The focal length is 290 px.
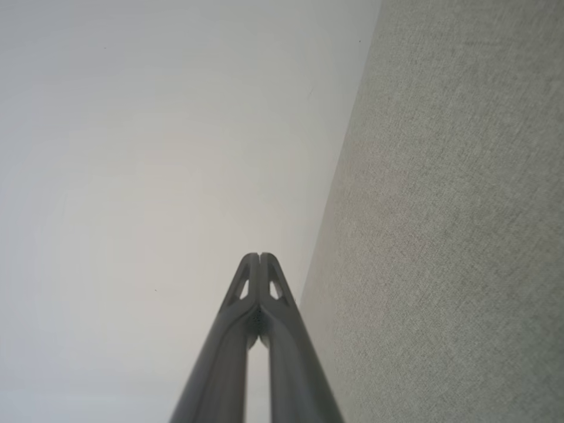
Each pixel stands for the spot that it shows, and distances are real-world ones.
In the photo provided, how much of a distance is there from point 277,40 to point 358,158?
0.293 meters

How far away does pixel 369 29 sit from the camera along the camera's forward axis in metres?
0.480

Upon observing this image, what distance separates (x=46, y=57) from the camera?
1.315ft

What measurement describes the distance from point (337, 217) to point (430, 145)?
17.1cm

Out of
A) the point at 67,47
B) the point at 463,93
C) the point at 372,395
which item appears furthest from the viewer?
the point at 67,47

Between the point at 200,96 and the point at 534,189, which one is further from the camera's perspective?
the point at 200,96

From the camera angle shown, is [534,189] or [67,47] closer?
[534,189]

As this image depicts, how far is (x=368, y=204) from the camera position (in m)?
0.276

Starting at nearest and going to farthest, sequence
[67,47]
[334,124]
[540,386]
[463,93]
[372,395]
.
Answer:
[540,386]
[463,93]
[372,395]
[67,47]
[334,124]

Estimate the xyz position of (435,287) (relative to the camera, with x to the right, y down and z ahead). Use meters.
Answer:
(0.094, 0.047, 0.184)

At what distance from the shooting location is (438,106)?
0.191 meters

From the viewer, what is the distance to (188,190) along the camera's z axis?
1.760 ft

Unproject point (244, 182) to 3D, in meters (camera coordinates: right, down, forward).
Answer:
(-0.071, -0.056, 0.547)

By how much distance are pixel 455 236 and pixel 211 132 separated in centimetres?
42.7

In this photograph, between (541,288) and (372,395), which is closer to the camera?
(541,288)

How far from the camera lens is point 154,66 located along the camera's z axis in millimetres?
445

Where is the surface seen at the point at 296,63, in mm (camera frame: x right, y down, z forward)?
(26, -251, 489)

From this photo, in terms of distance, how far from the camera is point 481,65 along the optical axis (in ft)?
0.521

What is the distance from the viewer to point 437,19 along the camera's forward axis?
0.198 meters

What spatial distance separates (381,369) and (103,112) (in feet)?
1.726

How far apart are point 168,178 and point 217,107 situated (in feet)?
0.519

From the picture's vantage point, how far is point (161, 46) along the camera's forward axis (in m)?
0.436

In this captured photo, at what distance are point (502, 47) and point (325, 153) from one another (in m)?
0.423
